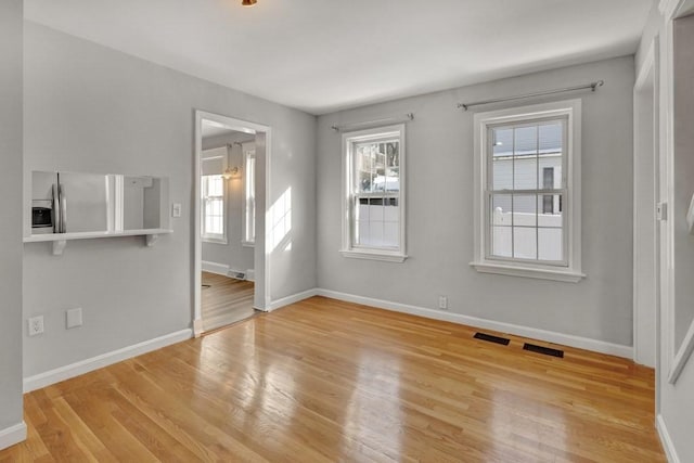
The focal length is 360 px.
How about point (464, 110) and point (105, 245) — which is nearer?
point (105, 245)

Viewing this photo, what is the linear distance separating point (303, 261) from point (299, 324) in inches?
46.7

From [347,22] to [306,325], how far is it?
2.84m

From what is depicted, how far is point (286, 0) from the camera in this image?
87.7 inches

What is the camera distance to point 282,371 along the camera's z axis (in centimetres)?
280

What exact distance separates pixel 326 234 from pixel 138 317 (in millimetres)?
2504

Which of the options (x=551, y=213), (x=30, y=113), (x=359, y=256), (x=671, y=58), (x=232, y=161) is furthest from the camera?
(x=232, y=161)

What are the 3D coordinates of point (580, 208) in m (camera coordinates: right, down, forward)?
(2.07, -0.20, 3.22)

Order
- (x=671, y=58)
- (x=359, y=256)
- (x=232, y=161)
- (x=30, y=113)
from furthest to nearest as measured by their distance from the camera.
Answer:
(x=232, y=161) → (x=359, y=256) → (x=30, y=113) → (x=671, y=58)

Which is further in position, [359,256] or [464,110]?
[359,256]

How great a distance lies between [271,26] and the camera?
2551 mm

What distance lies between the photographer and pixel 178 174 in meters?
3.39

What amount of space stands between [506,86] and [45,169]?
3943mm

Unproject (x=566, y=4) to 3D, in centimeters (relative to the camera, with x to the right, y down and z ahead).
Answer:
(140, -145, 231)

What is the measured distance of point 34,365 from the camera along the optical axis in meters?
2.52

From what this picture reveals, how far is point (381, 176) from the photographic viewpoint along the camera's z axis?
457cm

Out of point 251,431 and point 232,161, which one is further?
point 232,161

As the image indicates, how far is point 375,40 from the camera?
2764 mm

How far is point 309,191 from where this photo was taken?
16.3ft

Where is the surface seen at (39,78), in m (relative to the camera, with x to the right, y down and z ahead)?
(-2.13, -1.06, 2.51)

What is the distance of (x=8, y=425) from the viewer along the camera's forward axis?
1.91m

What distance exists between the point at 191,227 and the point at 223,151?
10.9 ft

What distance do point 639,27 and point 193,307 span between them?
4313mm
